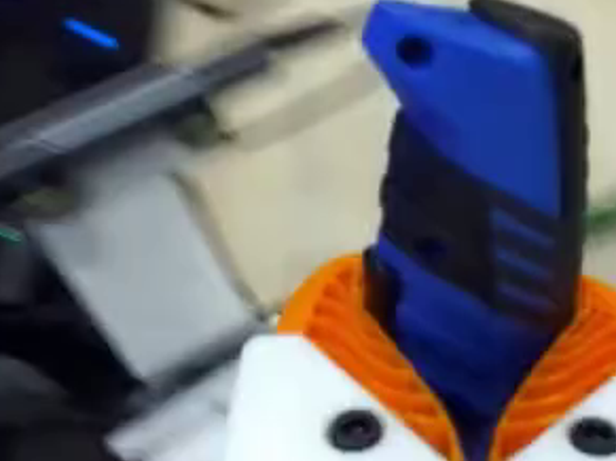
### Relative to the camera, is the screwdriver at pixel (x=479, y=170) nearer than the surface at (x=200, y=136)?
yes

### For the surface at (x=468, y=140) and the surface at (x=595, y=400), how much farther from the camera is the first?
My estimate is 2.1 cm.

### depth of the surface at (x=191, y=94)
Looks like 31.8 cm.

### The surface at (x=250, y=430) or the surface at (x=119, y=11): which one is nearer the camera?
The surface at (x=250, y=430) sits closer.

